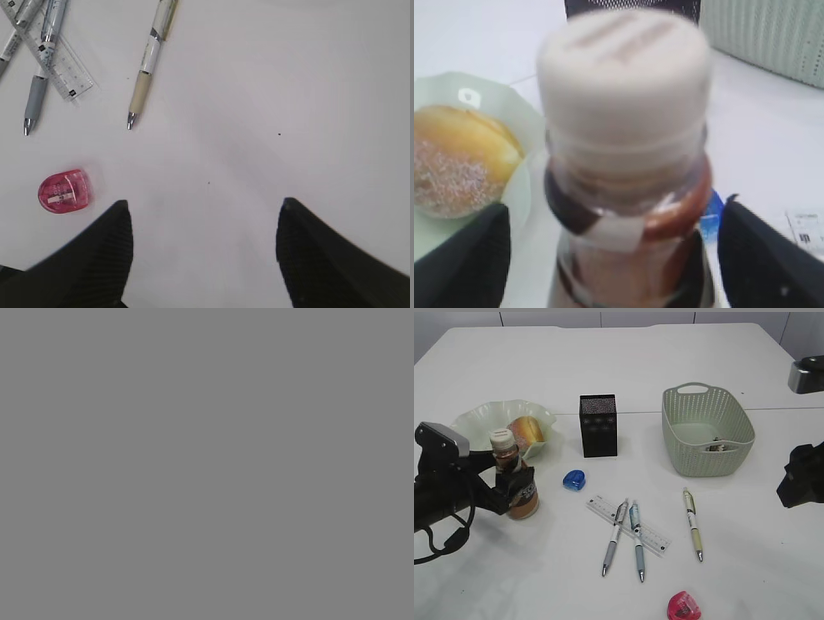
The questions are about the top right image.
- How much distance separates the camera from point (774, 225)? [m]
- Approximately 0.239m.
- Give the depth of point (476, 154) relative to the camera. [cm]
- 20.7cm or so.
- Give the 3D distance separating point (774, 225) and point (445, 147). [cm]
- I'd say 19.8cm.
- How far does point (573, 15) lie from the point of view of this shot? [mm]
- Its depth is about 263mm.
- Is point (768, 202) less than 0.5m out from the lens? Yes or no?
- yes
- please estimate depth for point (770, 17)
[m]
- I'd say 0.342m.
